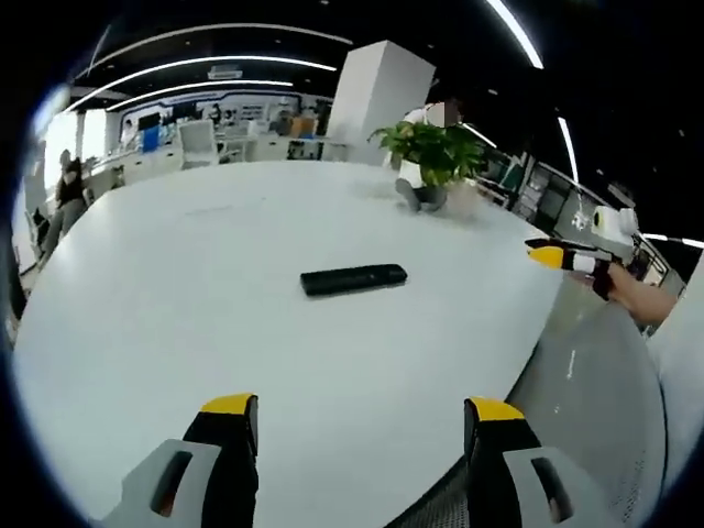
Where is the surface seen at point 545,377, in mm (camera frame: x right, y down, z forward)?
(231, 122, 211)

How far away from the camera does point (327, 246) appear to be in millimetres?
381

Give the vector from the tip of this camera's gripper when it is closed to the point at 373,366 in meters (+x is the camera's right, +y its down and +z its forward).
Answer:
(0.012, 0.033, 0.095)

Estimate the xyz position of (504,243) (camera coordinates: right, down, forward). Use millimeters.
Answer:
(455, -125, 647)

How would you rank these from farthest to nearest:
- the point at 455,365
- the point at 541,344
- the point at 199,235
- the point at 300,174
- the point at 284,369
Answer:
1. the point at 300,174
2. the point at 199,235
3. the point at 541,344
4. the point at 455,365
5. the point at 284,369

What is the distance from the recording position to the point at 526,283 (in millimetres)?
456

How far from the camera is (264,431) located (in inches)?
5.67

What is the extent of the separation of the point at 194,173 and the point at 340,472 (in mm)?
986

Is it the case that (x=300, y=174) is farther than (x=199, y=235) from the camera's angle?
Yes

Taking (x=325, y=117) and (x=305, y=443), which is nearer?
(x=305, y=443)

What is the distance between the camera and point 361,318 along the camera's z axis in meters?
0.27

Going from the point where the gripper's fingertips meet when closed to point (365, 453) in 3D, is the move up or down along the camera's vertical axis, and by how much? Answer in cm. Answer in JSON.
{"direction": "down", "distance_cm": 8.5}

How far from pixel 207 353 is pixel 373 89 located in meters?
3.03

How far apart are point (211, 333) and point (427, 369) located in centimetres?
23.0

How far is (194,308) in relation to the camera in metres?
0.22

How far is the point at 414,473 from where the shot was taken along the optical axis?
0.14 m

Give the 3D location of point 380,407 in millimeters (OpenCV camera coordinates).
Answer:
(15, 111, 185)

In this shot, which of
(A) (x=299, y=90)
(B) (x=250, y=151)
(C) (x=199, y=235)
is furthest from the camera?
(A) (x=299, y=90)

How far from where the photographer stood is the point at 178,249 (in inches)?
11.44

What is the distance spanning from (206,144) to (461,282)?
1.99 meters

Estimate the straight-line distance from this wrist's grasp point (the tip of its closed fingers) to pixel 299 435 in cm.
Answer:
8.9

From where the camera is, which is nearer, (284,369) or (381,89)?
(284,369)

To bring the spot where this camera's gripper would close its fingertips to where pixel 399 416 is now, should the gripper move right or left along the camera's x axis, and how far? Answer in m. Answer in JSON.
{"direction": "right", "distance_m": 0.035}

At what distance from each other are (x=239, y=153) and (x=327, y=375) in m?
2.87

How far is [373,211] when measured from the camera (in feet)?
1.85

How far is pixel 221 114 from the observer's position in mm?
2951

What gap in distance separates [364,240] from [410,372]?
27.0 centimetres
